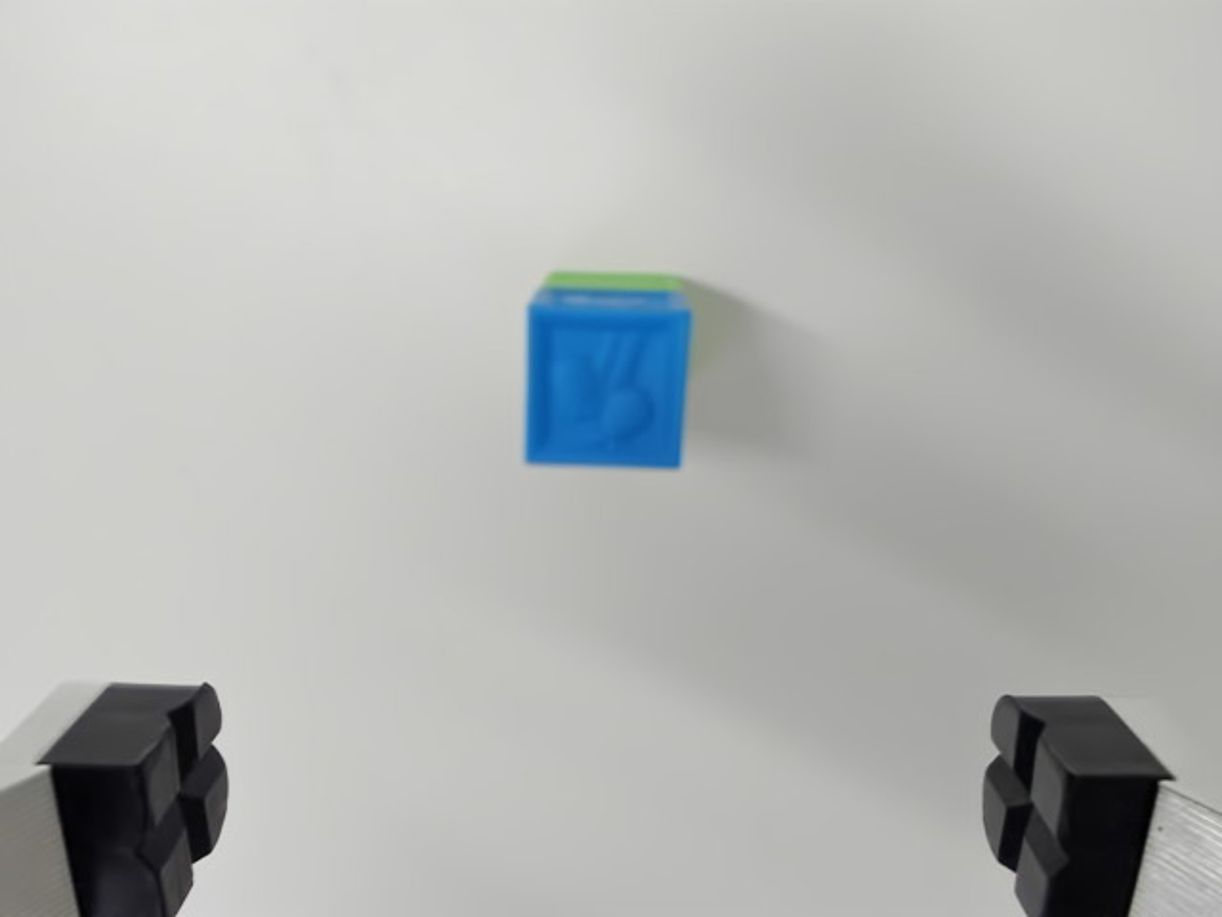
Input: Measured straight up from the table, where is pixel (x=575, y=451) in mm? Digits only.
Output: 104
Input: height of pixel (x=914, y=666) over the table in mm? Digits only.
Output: 0
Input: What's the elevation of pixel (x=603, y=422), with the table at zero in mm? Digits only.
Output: 102
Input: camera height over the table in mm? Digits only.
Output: 413
